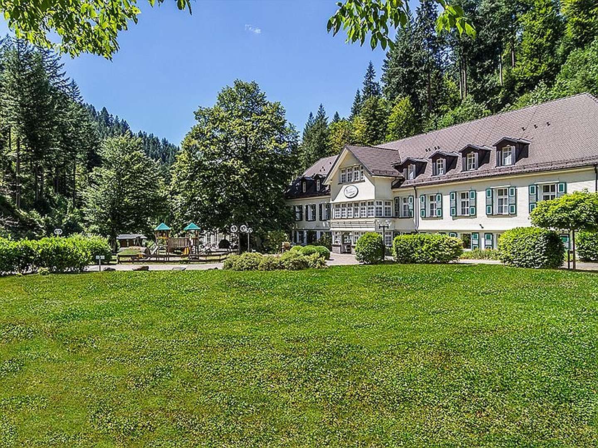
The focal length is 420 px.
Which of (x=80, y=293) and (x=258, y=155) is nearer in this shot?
(x=80, y=293)

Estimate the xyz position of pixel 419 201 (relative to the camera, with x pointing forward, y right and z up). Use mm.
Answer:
(28578, 8229, 1549)

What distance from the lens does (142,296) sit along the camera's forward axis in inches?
445

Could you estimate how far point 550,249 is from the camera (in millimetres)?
15133

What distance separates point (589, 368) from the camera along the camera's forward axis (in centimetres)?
642

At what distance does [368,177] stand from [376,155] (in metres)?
2.70

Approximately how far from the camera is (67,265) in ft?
51.0

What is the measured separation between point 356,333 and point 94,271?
1295 cm

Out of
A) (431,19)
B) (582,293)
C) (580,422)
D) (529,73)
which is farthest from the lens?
(431,19)

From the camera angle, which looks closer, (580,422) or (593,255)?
(580,422)

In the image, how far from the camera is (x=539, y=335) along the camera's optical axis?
774 cm

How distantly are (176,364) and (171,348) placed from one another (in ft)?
2.34

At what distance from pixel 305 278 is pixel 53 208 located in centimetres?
4037

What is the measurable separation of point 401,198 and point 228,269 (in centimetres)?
1741

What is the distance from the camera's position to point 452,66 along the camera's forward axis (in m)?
61.8

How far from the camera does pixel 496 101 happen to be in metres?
49.3

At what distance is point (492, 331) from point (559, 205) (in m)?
8.95

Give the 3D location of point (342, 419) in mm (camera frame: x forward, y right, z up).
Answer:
(5250, 551, -2462)

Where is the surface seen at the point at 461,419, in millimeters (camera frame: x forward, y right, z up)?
(5191, 2027, -2435)

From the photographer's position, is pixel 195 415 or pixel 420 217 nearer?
pixel 195 415

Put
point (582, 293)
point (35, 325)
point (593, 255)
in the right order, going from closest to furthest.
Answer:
point (35, 325)
point (582, 293)
point (593, 255)

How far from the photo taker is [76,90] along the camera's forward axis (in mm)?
77750

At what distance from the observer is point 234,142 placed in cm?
3472
